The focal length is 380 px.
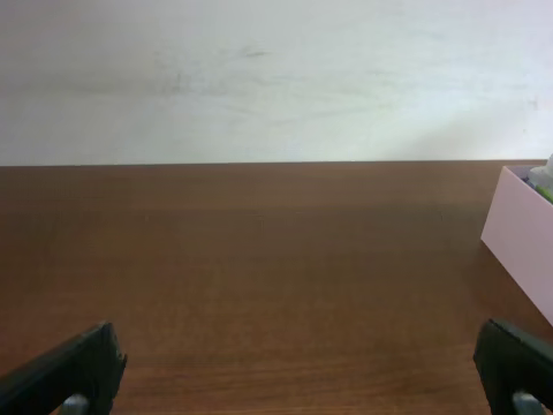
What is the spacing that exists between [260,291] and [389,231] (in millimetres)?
177

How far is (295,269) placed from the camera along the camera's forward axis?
386 mm

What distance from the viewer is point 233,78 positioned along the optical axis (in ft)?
1.86

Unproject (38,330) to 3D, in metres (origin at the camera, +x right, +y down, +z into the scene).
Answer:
(-0.201, 0.104, 0.329)

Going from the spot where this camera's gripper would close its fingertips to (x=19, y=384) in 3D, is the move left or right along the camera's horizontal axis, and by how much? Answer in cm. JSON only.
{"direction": "left", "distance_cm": 5.0}

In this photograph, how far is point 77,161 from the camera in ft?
2.10

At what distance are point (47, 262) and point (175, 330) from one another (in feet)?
0.61

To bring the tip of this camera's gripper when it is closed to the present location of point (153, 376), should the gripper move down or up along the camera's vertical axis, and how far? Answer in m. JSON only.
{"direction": "down", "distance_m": 0.092}

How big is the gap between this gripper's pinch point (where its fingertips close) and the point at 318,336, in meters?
0.23

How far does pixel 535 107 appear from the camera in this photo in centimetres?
57.4

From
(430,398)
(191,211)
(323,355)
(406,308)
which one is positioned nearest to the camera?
(430,398)

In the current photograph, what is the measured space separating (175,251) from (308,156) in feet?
0.97

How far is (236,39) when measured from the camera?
538 mm

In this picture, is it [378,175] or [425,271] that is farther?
[378,175]

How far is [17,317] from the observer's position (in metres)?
0.34

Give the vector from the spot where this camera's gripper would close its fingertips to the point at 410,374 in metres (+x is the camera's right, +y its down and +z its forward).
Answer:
(0.095, 0.092, 0.179)

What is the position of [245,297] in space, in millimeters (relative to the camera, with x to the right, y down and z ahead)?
(-28, 84, 352)

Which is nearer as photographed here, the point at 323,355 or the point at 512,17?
the point at 323,355

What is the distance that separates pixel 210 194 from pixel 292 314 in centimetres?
25.6

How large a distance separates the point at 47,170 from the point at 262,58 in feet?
1.27

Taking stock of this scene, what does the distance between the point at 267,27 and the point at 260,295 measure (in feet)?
1.25

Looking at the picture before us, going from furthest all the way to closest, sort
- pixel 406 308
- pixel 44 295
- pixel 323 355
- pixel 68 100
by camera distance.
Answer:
1. pixel 68 100
2. pixel 44 295
3. pixel 406 308
4. pixel 323 355

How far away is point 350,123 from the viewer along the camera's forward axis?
59.5 cm

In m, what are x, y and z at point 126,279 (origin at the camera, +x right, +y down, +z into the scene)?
(-0.149, 0.072, 0.382)

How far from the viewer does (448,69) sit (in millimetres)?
549

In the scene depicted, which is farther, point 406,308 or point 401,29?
point 401,29

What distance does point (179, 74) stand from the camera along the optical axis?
0.56m
